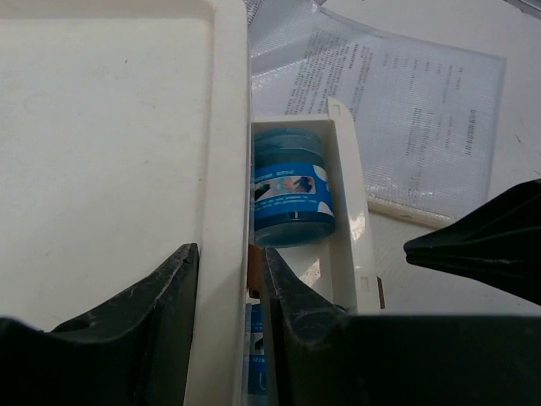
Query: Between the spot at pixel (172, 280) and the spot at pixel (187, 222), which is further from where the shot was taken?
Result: The spot at pixel (187, 222), by depth.
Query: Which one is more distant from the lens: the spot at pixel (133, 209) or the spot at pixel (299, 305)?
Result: The spot at pixel (133, 209).
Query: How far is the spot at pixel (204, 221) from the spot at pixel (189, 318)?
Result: Looks like 35 millimetres.
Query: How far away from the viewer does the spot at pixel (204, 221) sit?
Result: Around 137 millimetres.
